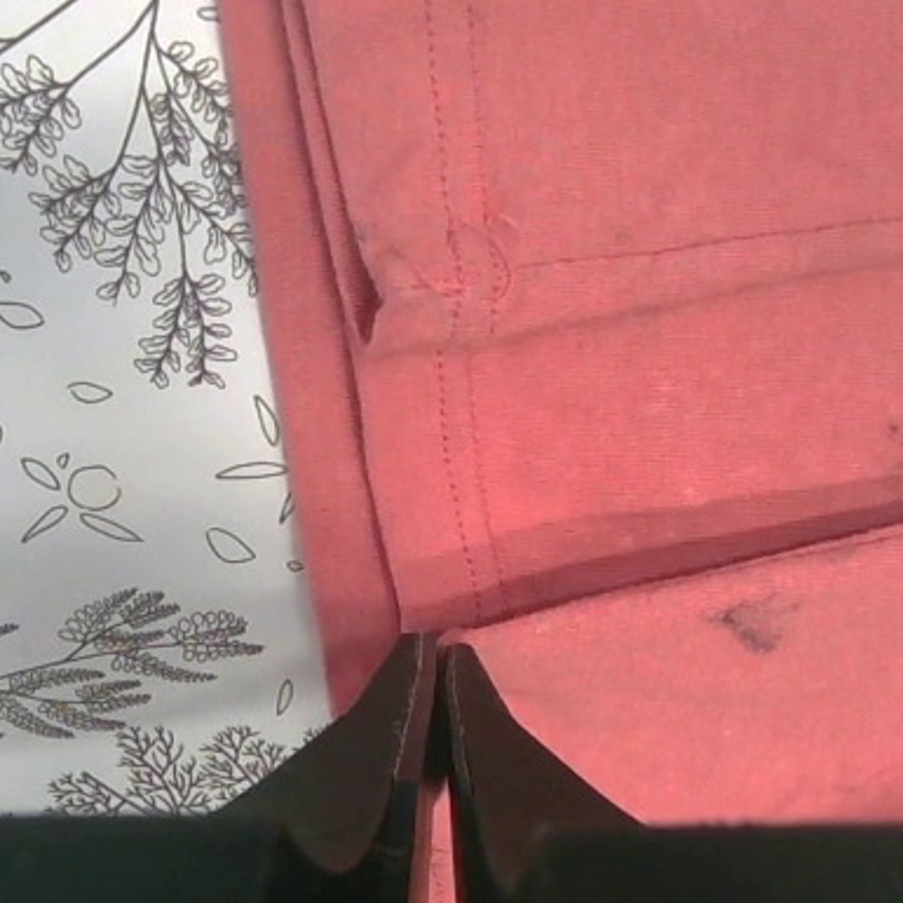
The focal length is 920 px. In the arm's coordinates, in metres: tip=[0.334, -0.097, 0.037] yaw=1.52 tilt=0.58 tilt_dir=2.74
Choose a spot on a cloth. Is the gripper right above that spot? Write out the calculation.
Cloth: pixel (739, 329)
Spot straight below the gripper: (416, 619)
Error right in the picture ~ 0.059 m
Error up in the picture ~ 0.050 m
Picture right, in the arm's axes = (cos(yaw), sin(yaw)) = (cos(1.52), sin(1.52)) = (0.051, 0.999)
Picture up, in the arm's axes = (-sin(yaw), cos(yaw)) = (-0.999, 0.051)
Move = error right * picture right + error up * picture up = 0.059 * (0.051, 0.999) + 0.050 * (-0.999, 0.051) = (-0.047, 0.061) m
Goal = tip + move = (0.334, -0.097) + (-0.047, 0.061) = (0.287, -0.036) m
Distance to move = sqrt((-0.047)**2 + 0.061**2) = 0.077 m
Lined up (within 0.02 m)? 0.077 >= 0.02, so no
